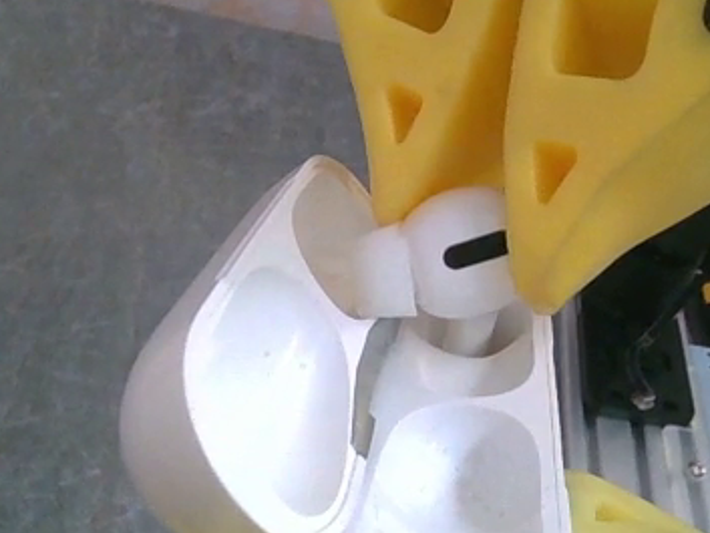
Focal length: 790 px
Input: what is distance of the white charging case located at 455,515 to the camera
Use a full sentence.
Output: In camera coordinates, the white charging case located at 455,515 has a depth of 75 mm.
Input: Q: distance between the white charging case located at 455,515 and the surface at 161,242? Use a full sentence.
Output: A string stretched from the white charging case located at 455,515 to the surface at 161,242 would measure 470 mm.
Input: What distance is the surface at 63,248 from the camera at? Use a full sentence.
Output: In this image, the depth of the surface at 63,248 is roughly 509 mm.
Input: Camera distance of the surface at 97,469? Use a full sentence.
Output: The distance between the lens and the surface at 97,469 is 409 mm.
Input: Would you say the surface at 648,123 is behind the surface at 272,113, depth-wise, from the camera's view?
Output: No
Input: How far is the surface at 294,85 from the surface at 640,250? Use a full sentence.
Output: The 3D distance between the surface at 294,85 and the surface at 640,250 comes to 332 mm.
